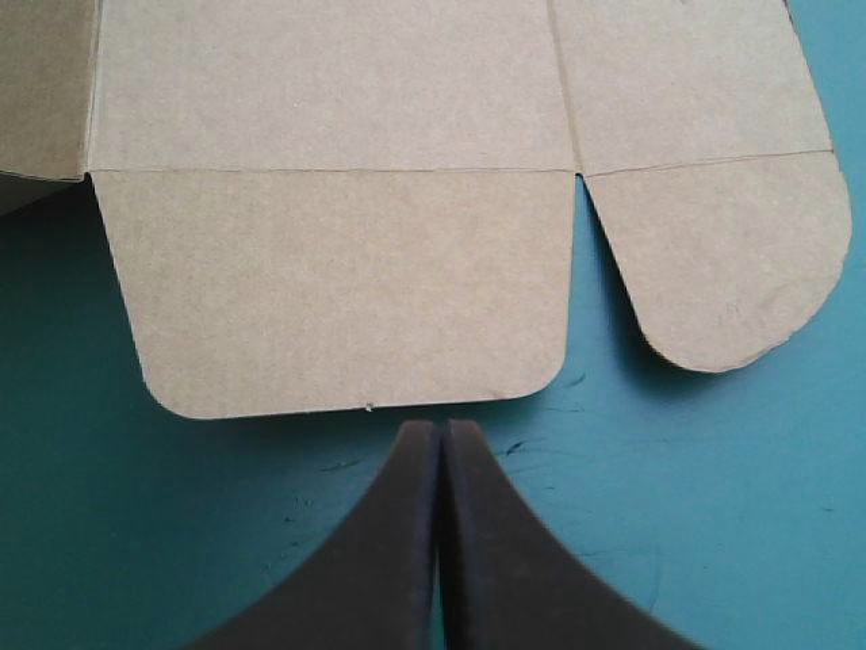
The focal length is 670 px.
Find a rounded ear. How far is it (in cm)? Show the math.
Pixel: (731, 257)
Opposite edges: (621, 277), (846, 253)
Size in the image = √((846 - 621)² + (277 - 253)²) = 226 px
Physical size ≈ 8.3 cm
Depth = focal length × physical size / size in the image = 670 × 8.3 / 226 = 24.6 cm
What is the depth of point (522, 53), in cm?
28.8
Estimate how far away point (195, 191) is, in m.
0.232
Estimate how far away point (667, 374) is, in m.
0.239
